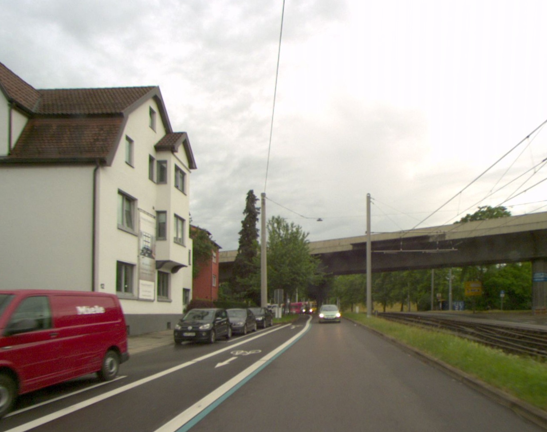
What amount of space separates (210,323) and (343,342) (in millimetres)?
5671

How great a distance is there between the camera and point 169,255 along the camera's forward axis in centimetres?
2223

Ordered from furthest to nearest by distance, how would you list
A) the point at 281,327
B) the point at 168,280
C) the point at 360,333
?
the point at 281,327
the point at 168,280
the point at 360,333

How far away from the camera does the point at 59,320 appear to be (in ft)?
24.7

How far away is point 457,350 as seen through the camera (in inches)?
377

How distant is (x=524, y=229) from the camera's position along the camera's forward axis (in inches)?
1509

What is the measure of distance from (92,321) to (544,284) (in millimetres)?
46752

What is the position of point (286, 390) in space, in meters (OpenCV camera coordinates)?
(0.24, 3.36, 7.34)

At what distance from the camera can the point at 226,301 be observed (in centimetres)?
3976

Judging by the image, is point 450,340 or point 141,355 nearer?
point 450,340

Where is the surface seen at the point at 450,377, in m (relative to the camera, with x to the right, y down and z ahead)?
(3.60, 3.21, 7.38)

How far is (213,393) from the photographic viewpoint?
741cm

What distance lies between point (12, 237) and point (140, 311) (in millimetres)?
5849

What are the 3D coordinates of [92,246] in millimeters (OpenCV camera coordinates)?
(-7160, 1376, 17444)

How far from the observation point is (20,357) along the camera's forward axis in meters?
6.38

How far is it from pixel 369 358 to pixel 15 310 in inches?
330

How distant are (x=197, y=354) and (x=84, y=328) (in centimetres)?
640

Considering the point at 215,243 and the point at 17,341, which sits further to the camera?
the point at 215,243

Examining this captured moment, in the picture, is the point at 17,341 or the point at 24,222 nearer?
the point at 17,341

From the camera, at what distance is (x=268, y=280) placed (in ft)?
109

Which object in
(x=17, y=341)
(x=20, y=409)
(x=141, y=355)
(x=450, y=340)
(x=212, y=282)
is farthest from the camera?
(x=212, y=282)

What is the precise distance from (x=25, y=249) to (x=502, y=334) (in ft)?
68.7

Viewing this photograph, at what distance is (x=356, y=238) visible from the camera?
5158 centimetres
